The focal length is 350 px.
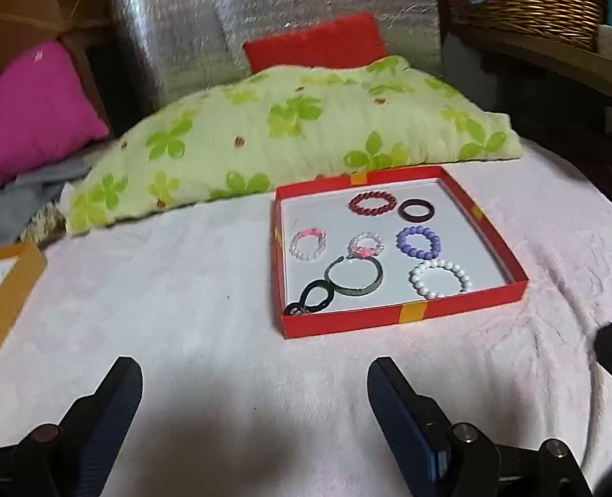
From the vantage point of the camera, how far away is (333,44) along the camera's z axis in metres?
0.920

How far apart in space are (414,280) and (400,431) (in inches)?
11.78

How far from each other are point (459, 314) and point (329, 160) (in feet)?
1.114

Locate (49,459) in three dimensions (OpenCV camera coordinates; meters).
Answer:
(-0.056, 0.048, 0.053)

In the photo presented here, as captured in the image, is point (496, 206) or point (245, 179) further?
point (245, 179)

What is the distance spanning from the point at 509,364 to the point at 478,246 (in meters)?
0.169

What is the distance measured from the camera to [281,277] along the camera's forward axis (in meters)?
0.378

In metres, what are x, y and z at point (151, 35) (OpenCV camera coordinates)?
(-0.466, -0.706, 0.908)

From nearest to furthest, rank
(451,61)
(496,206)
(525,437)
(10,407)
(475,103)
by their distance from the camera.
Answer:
1. (525,437)
2. (10,407)
3. (496,206)
4. (451,61)
5. (475,103)

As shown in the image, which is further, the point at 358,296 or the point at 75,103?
the point at 75,103

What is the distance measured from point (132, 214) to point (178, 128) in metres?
0.181

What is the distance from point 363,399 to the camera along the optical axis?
279mm

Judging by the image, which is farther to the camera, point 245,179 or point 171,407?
point 245,179

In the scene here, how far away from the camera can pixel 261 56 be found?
951mm

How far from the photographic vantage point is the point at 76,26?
704 millimetres

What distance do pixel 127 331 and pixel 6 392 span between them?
0.663 ft

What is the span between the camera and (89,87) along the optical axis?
0.800m

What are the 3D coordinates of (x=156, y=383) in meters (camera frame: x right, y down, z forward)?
(-0.146, 0.135, 0.309)

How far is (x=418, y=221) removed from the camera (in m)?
0.454

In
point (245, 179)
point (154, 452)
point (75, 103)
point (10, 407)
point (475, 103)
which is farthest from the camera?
point (475, 103)

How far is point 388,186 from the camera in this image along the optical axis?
534 mm

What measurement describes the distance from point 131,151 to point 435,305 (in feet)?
1.938

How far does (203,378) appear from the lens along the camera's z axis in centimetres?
31.1
